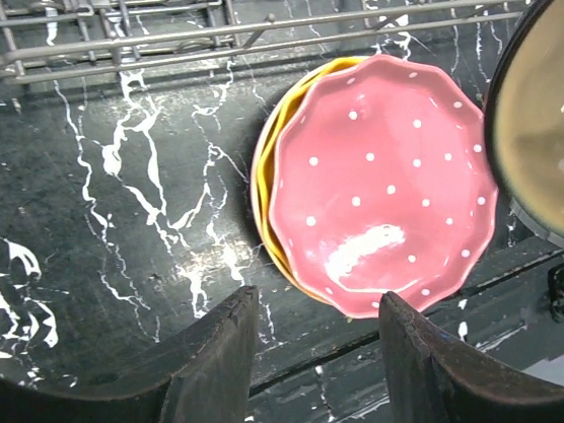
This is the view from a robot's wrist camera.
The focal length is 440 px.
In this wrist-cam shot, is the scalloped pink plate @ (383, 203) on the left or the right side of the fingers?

right

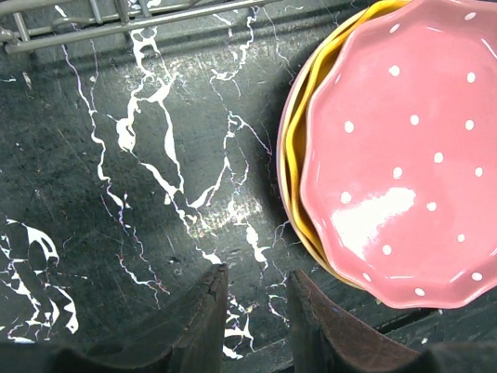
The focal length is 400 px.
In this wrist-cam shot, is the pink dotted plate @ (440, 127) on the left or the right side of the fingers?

right

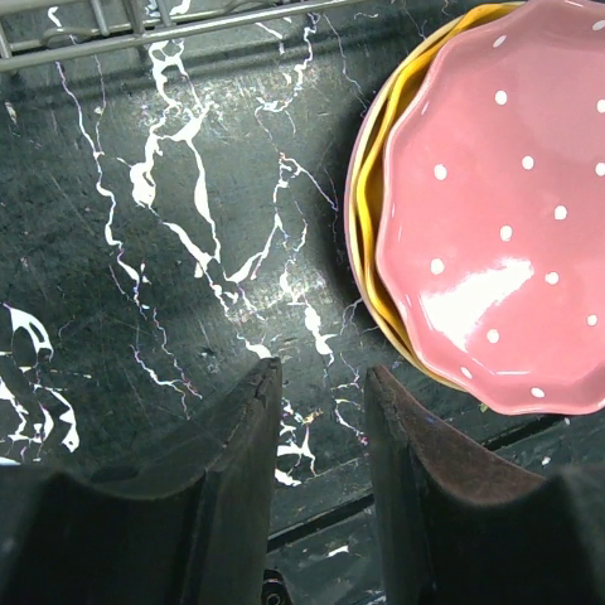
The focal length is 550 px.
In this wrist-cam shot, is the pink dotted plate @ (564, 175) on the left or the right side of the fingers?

right

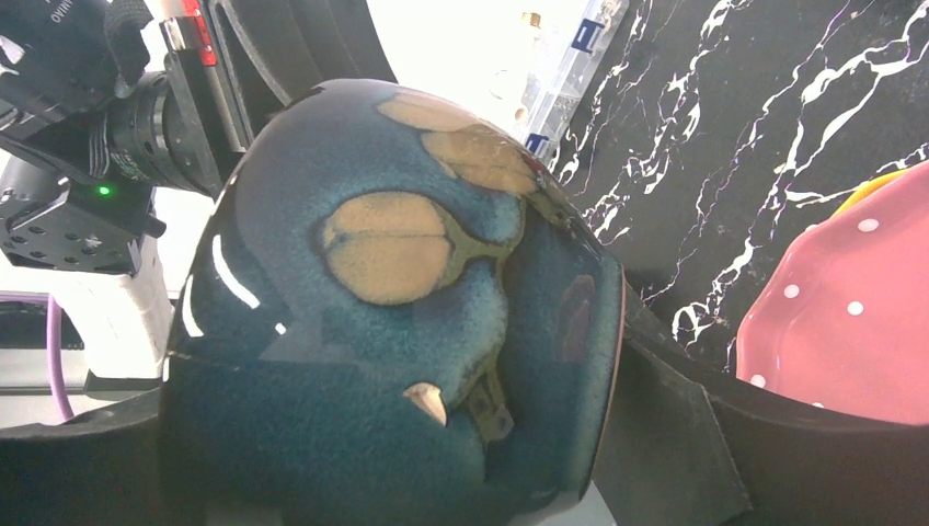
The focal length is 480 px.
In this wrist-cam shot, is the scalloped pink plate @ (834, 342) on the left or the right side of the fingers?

right

